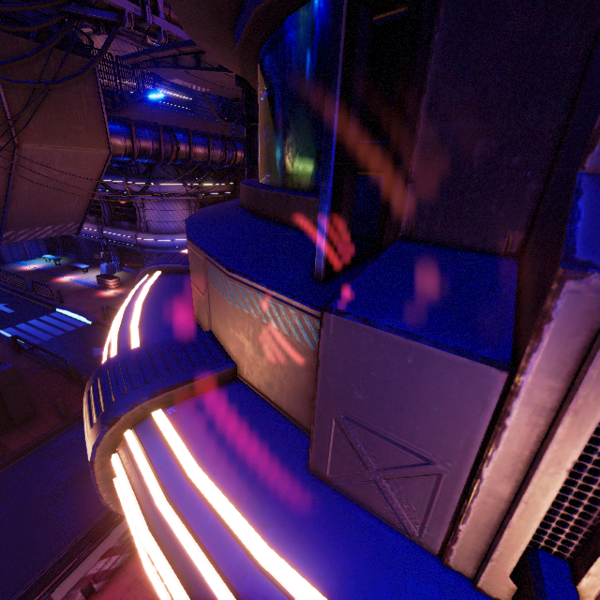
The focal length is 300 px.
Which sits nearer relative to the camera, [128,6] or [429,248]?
[429,248]

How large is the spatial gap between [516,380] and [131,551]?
1207 cm

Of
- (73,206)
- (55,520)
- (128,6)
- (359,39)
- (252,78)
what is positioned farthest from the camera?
(73,206)

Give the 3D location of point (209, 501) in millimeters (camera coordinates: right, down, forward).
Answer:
(-337, 749, 1117)

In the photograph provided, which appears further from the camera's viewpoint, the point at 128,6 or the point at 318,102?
the point at 128,6

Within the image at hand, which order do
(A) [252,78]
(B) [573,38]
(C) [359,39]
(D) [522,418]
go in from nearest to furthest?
(D) [522,418], (B) [573,38], (C) [359,39], (A) [252,78]

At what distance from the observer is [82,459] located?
1170cm

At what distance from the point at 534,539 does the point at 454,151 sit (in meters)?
1.23

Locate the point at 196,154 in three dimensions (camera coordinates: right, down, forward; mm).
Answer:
(-5930, -8344, 17172)

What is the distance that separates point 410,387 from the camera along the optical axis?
0.86 metres

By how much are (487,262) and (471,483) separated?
2.33ft

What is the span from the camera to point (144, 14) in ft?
25.7

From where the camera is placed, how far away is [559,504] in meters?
0.77

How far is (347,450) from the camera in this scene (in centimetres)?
108

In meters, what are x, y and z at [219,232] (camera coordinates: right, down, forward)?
(-0.57, -0.49, 2.15)

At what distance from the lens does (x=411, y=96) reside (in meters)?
1.22

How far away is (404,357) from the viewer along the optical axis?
0.84 m

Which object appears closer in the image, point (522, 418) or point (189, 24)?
point (522, 418)

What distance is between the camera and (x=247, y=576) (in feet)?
3.07

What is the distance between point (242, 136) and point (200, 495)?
2216 cm

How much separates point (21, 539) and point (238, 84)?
13.8m

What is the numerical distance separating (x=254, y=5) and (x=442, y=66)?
1511 millimetres

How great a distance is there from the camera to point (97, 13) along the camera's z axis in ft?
24.2
